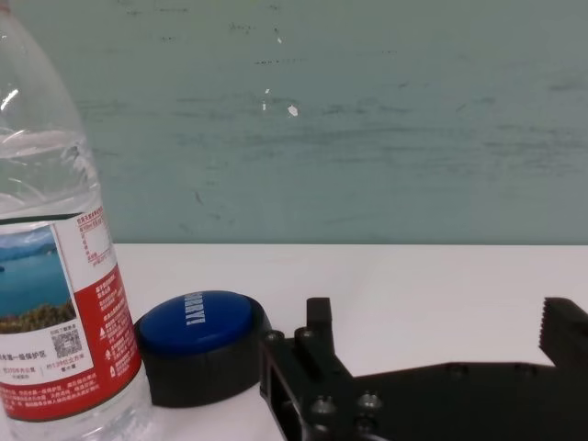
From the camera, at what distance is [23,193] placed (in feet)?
0.699

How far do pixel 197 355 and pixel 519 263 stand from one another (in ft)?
0.867

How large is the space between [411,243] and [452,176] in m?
0.070

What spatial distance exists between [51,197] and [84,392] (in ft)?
0.277

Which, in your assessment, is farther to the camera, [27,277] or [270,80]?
[270,80]

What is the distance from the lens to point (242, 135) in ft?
1.647

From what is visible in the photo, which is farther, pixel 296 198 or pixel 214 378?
pixel 296 198

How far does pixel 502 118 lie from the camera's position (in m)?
0.436

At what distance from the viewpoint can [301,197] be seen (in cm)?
50.6

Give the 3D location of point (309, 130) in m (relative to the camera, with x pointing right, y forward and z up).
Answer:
(0.006, 0.483, 0.085)

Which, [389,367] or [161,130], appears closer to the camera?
[389,367]

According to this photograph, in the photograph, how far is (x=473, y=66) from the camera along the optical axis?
428mm

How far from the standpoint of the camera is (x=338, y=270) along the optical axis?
1.484 ft

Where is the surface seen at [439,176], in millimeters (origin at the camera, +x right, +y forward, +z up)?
(114, 465, 43)

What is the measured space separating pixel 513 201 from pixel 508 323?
14.1 cm

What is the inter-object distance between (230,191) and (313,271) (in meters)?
0.125

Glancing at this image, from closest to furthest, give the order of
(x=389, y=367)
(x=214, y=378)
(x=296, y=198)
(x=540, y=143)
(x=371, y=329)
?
(x=214, y=378) < (x=389, y=367) < (x=371, y=329) < (x=540, y=143) < (x=296, y=198)

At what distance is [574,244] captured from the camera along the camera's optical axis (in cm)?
45.3

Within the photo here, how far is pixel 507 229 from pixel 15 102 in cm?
37.8

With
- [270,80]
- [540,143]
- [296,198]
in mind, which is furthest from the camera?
[296,198]

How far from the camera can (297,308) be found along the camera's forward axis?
39.7 centimetres

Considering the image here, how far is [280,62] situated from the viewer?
0.469 m

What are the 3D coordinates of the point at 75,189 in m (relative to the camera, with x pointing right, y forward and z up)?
(-0.092, 0.228, 0.016)
